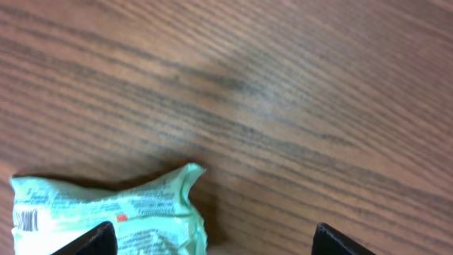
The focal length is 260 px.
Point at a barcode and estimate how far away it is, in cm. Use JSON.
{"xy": [25, 222], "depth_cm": 15.4}
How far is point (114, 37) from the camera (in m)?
0.160
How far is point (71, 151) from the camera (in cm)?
16.7
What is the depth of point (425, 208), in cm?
17.2
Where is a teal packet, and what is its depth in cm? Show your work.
Location: (60, 208)
Opposite edges: (12, 231), (202, 224)
Apparent span = sqrt((202 - 12)^2 + (231 - 224)^2) = 190 px
Real span: about 11.9 cm
Distance = focal length * real span / apparent span = 260 * 11.9 / 190 = 16.3 cm
